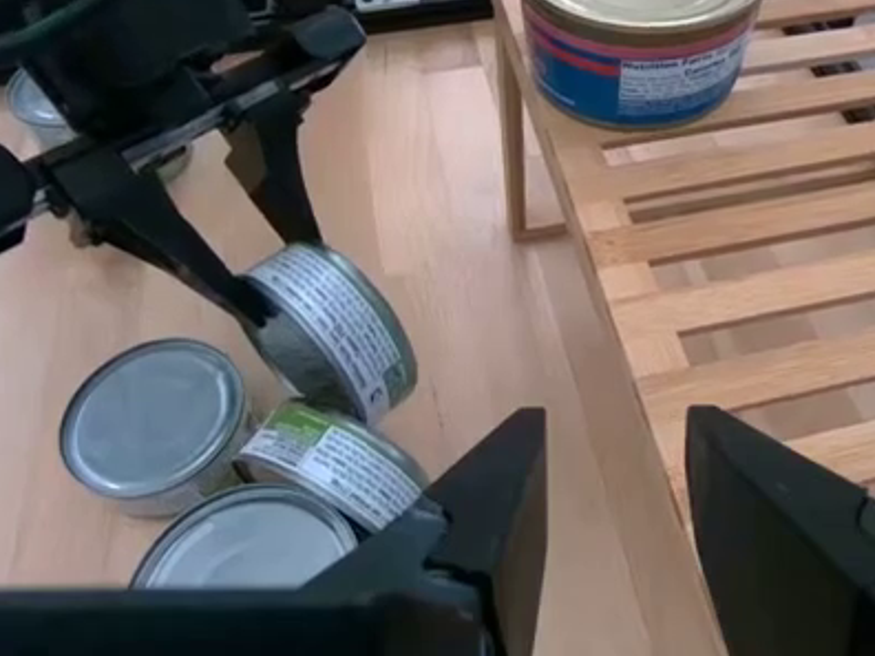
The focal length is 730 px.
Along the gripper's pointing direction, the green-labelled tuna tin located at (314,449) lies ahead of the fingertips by 5.9 in.
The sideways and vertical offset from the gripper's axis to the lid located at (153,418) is 7.7 in to the left and 4.1 in down.
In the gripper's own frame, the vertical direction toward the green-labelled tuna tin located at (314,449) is down.
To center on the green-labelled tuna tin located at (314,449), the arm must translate left.
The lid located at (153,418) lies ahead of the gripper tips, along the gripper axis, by 8.4 in.
